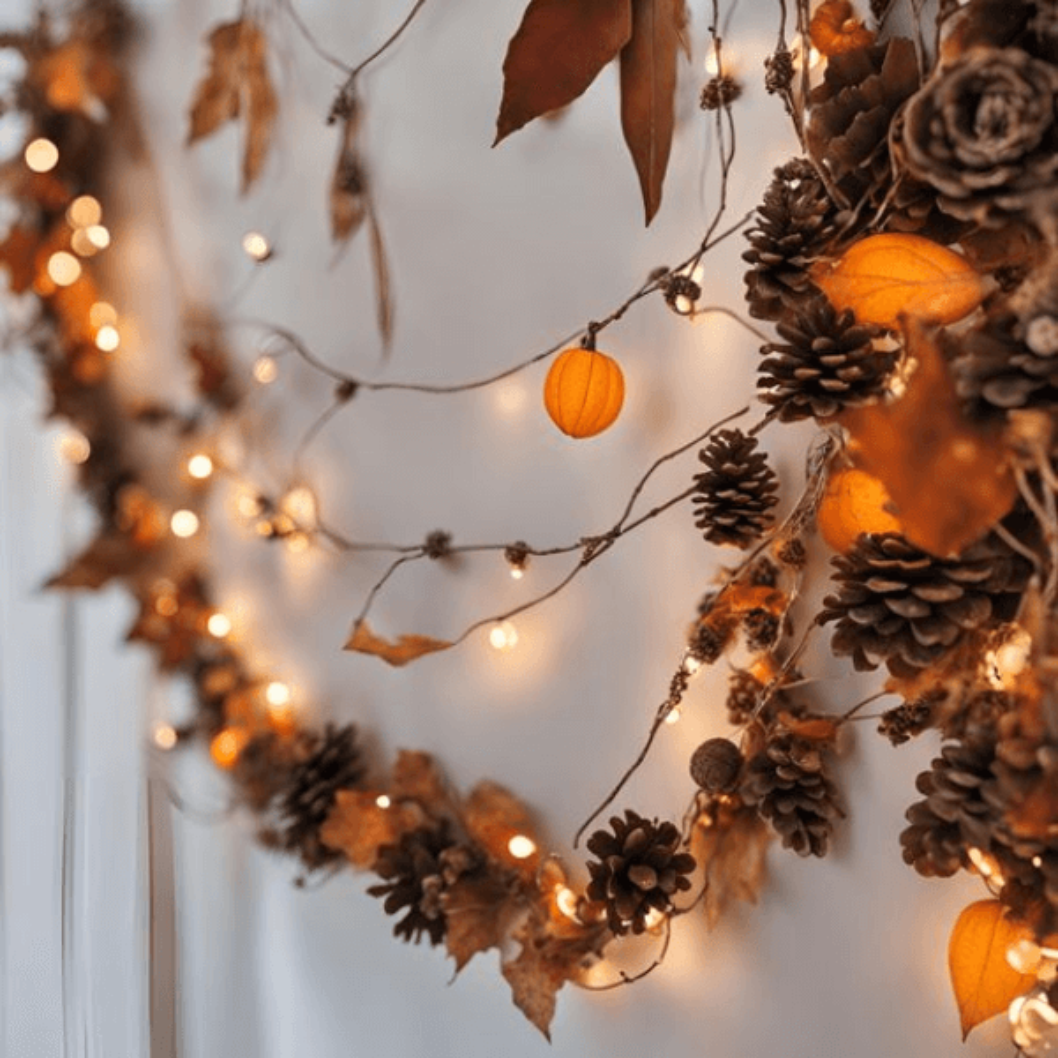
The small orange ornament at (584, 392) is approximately 2.7 centimeters in width.
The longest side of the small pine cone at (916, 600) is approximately 5.9 centimeters.
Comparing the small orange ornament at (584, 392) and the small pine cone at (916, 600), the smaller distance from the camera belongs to the small pine cone.
